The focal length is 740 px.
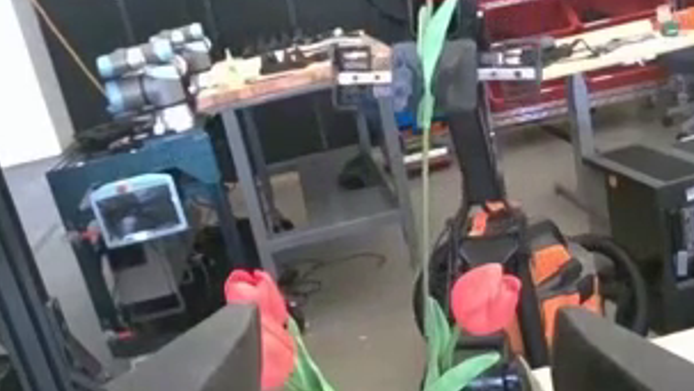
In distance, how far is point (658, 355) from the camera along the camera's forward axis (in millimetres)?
86

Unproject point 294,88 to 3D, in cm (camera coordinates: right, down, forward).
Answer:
(-18.1, -36.6, 252.6)

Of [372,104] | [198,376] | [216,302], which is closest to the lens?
[198,376]

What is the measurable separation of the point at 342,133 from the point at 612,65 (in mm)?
1275

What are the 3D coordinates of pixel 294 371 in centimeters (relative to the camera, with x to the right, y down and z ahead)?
(-3.3, 11.0, 46.0)

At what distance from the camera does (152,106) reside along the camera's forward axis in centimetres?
255.1

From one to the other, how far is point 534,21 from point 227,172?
1875mm

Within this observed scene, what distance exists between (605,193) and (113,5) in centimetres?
268.5

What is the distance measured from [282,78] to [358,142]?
1.013 metres

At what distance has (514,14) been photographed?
3764mm

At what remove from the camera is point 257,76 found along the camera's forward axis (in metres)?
2.704

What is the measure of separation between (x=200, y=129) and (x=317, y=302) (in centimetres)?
88.7

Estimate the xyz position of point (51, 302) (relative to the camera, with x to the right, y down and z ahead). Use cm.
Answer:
(-24.2, 8.8, 60.2)

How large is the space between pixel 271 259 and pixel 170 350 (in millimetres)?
2776

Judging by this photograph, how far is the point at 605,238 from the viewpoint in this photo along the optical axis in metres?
2.288

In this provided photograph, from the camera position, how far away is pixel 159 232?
100.78 inches

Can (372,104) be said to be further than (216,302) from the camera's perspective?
No

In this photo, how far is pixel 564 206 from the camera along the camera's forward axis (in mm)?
3211

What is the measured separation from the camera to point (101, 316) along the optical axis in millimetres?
2756

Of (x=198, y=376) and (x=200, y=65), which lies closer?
(x=198, y=376)

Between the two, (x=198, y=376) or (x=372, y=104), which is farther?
(x=372, y=104)

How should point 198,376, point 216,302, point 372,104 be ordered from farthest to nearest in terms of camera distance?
point 216,302 → point 372,104 → point 198,376

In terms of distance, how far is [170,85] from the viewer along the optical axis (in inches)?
99.69
